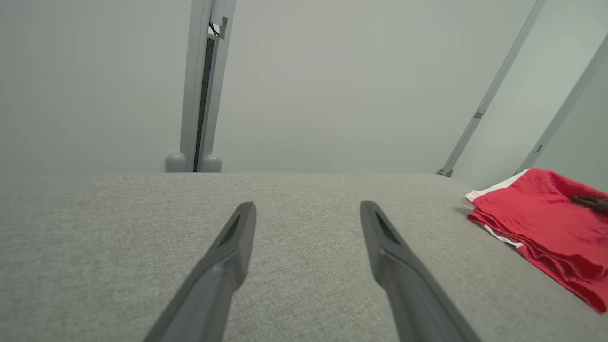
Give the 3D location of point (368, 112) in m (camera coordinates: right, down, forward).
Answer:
(0.185, -0.166, 0.753)

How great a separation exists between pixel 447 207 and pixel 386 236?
330mm

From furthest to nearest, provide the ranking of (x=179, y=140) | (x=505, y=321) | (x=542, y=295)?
1. (x=179, y=140)
2. (x=542, y=295)
3. (x=505, y=321)

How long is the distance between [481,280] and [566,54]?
1208mm

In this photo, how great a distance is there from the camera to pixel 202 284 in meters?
0.067

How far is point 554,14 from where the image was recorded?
930 mm

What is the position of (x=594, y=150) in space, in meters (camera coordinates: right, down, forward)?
(1.031, -0.078, 0.849)

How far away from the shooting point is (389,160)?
0.921 m

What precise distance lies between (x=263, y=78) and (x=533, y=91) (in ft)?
3.654

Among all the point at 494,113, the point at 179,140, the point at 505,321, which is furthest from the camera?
the point at 494,113

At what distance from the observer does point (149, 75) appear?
18.07 inches

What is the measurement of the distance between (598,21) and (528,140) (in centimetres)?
45.9

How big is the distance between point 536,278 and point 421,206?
5.50 inches

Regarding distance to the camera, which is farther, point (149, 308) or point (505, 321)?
point (505, 321)

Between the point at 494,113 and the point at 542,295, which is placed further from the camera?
the point at 494,113

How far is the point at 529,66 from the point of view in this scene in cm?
100.8

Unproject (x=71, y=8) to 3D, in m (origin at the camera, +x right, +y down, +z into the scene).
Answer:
(-0.320, -0.225, 0.371)

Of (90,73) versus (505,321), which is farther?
(90,73)

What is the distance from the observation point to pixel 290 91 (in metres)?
0.603

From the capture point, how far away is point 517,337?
16.2cm

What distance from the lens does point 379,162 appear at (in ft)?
2.945

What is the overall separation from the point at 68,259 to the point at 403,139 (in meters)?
0.917

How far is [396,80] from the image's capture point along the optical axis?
748 mm
